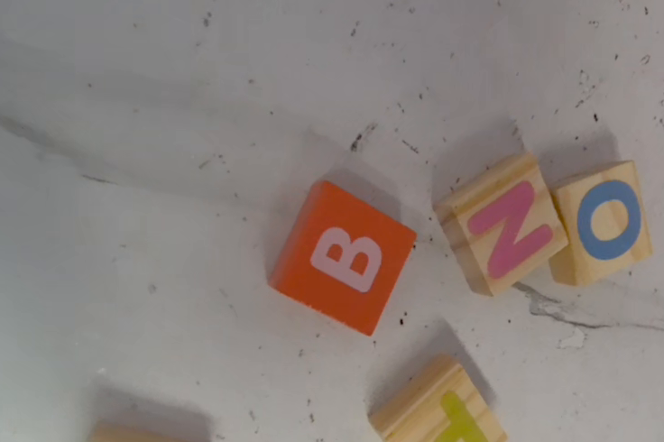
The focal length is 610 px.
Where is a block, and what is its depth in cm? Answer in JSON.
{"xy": [345, 253], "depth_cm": 15.9}
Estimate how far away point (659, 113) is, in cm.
21.0
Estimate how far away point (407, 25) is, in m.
0.174
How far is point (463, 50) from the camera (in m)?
0.181
